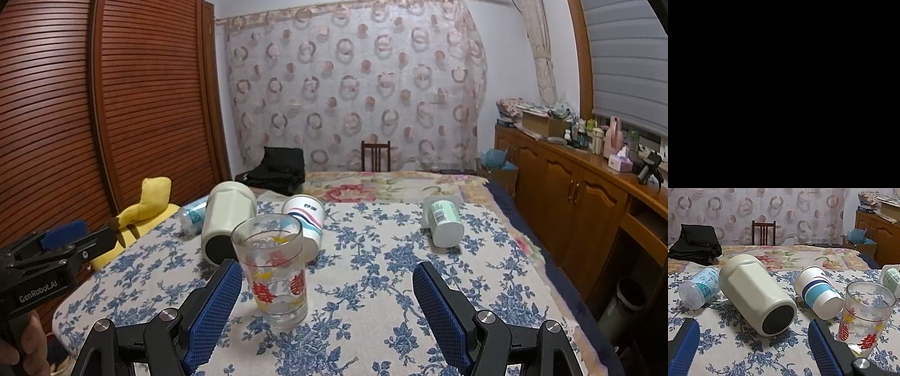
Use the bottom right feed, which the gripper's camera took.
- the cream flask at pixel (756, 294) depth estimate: 28.6 centimetres
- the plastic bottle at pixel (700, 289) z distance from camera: 32.7 centimetres
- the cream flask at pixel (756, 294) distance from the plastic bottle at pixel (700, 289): 10.9 centimetres
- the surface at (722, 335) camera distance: 29.6 centimetres
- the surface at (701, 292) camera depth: 32.8 centimetres
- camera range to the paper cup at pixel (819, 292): 33.8 centimetres
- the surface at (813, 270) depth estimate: 37.3 centimetres
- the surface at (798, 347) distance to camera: 28.7 centimetres
